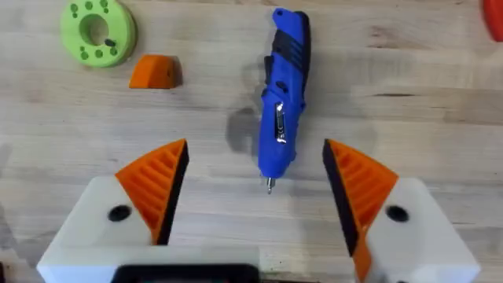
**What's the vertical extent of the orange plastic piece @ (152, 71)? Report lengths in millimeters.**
87

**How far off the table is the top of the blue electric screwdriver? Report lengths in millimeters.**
44

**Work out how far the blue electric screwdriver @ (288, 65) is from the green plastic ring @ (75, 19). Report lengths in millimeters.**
265

